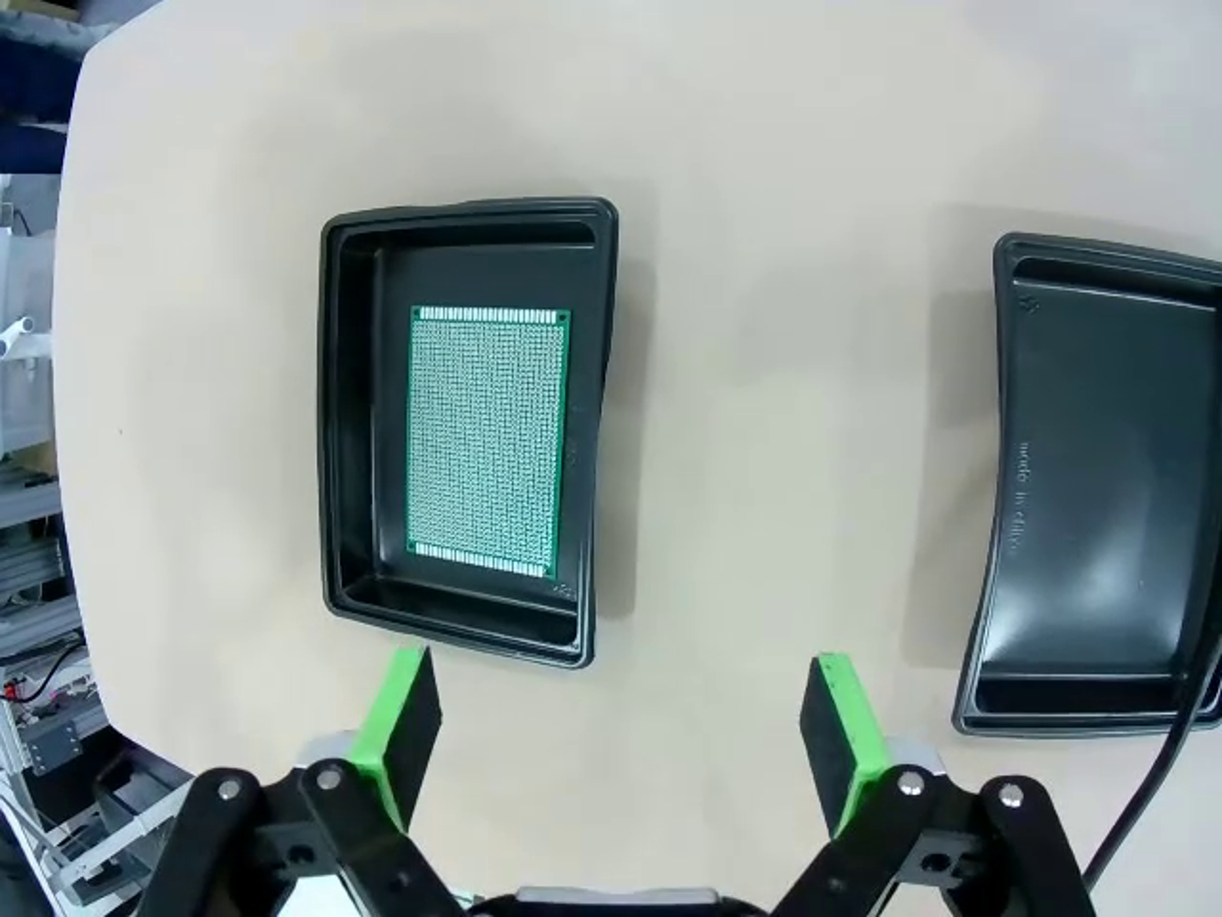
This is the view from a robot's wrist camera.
* **length estimate for the green board:** 0.12m
* **the green board distance from lens:** 0.30m
